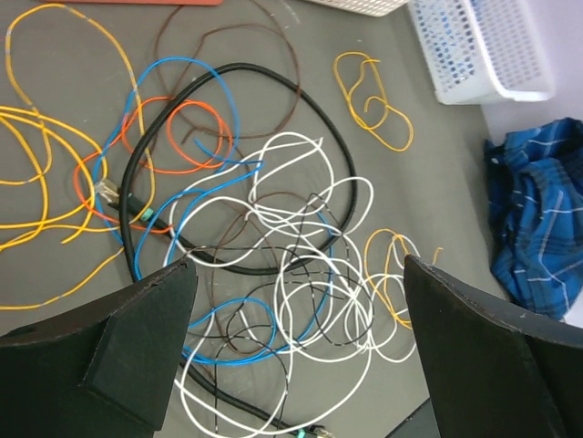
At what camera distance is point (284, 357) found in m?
0.329

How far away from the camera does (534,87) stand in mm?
653

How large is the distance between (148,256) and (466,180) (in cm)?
52.1

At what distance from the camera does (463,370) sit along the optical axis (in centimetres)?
9.4

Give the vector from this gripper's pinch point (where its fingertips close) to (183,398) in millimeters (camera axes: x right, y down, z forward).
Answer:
(-84, 112, 111)

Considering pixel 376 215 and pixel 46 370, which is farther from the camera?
pixel 376 215

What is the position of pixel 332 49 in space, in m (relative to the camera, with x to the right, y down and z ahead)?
(0.048, -0.222, 0.463)

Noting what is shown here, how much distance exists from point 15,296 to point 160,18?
0.262 metres

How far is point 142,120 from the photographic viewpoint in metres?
0.298

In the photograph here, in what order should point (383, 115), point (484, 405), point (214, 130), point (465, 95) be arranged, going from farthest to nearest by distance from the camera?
point (465, 95), point (383, 115), point (214, 130), point (484, 405)

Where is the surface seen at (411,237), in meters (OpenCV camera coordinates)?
(0.153, 0.024, 0.473)

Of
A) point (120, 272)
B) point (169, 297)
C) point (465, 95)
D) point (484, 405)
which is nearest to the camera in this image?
point (484, 405)

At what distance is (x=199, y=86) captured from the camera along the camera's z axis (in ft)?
1.081

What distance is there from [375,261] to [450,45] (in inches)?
14.40

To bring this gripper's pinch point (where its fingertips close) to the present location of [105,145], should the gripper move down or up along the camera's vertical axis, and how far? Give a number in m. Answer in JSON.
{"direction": "up", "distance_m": 0.077}

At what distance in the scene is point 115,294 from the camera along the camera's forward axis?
0.102 metres

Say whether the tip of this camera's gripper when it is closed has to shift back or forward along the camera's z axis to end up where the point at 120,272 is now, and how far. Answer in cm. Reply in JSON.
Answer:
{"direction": "forward", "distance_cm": 11.5}

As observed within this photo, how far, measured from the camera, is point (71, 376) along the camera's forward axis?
0.228ft

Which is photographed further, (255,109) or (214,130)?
(255,109)

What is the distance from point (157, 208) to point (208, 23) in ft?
0.664

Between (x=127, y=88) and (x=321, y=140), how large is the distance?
209 millimetres

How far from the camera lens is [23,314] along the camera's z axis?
226 millimetres

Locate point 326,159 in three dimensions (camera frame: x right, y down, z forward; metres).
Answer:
(0.034, -0.068, 0.403)

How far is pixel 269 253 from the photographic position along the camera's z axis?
1.122ft

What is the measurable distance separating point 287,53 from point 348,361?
35.0 cm

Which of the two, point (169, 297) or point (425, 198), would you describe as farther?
point (425, 198)

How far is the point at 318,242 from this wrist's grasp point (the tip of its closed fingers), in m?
0.231
